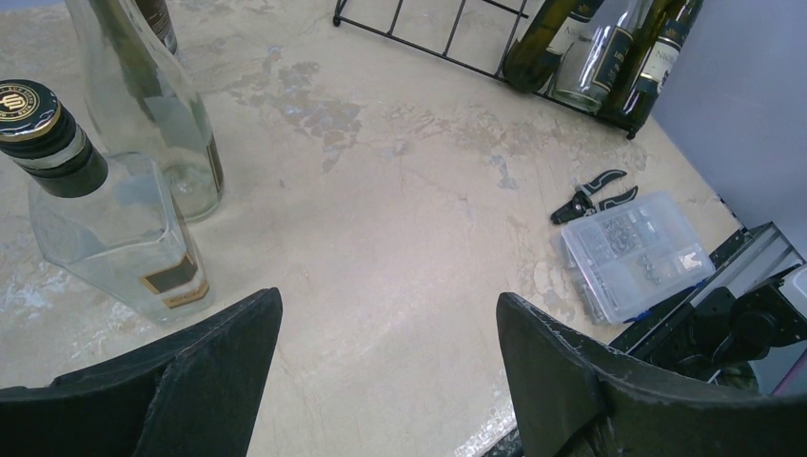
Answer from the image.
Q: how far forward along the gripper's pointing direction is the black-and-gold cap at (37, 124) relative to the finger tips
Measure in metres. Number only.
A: 0.059
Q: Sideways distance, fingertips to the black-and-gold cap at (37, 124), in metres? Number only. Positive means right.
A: -0.141
